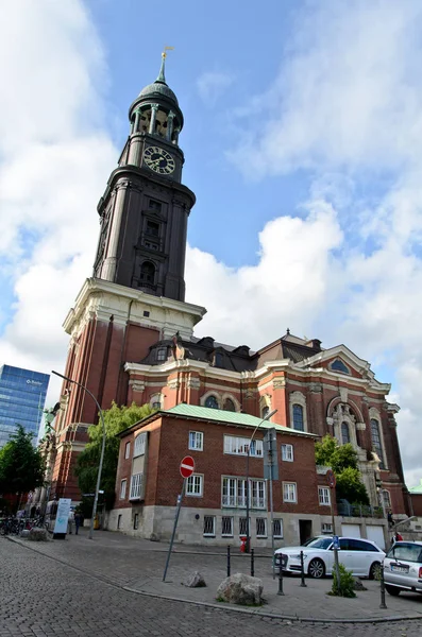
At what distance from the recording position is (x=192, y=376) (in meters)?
45.7

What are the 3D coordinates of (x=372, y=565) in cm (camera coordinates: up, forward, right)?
(-866, 1642, 566)

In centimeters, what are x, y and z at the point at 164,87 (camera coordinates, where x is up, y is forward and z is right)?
(3599, 7294, -728)

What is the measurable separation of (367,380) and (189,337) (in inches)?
826

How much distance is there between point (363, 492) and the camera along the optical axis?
37.2m

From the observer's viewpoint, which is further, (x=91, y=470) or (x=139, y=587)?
(x=91, y=470)

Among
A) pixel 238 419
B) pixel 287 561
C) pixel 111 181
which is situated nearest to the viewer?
pixel 287 561

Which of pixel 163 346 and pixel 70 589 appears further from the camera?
pixel 163 346

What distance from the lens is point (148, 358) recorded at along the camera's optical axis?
5097 cm

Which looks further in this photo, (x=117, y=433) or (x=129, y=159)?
(x=129, y=159)

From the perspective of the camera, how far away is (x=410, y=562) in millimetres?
12594

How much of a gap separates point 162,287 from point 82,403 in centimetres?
1846

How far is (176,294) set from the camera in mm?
58594

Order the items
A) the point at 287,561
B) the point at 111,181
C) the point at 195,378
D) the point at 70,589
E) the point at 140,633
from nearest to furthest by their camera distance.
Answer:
the point at 140,633
the point at 70,589
the point at 287,561
the point at 195,378
the point at 111,181

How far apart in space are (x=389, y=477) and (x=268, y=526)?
90.5ft

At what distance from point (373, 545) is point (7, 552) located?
1321 centimetres

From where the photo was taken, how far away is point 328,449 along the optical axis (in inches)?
1563

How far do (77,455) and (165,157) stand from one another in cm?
4304

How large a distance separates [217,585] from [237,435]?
15.9 metres

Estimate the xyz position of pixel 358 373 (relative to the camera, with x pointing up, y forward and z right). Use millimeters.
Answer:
(-6006, 51406, 16211)

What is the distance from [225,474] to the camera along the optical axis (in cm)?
2656

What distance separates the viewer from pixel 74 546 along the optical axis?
20219 millimetres

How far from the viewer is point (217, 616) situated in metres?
8.62
